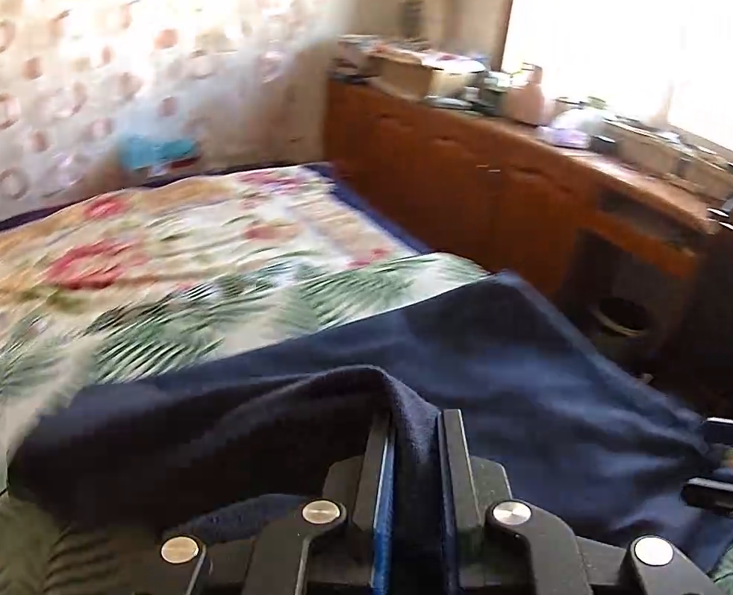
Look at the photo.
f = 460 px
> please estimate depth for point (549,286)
Looking through the camera, point (549,286) is about 1.457 metres away.
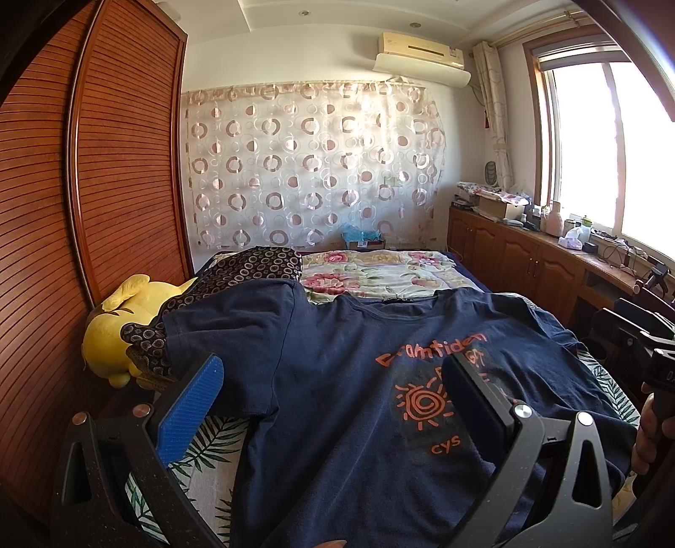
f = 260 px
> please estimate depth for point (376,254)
Looking through the camera, point (376,254) is about 1.554 metres away.
